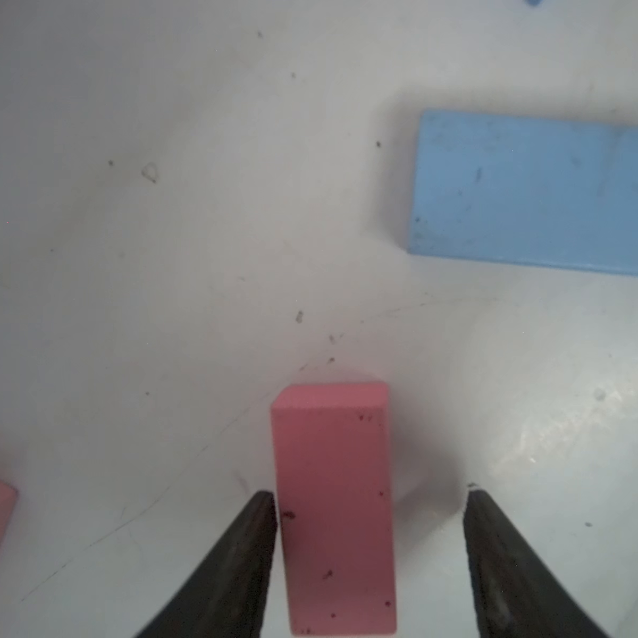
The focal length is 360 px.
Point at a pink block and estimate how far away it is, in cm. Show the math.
Location: (329, 421)
Edge pixels: (280, 512), (391, 507)
Span in pixels = sqrt((391 - 280)^2 + (512 - 507)^2) = 111 px
True span ≈ 2.6 cm
Depth = focal length * true span / span in pixels = 360 * 2.6 / 111 = 8.4 cm
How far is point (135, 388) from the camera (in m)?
0.10
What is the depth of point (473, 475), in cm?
10.1
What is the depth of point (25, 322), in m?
0.10
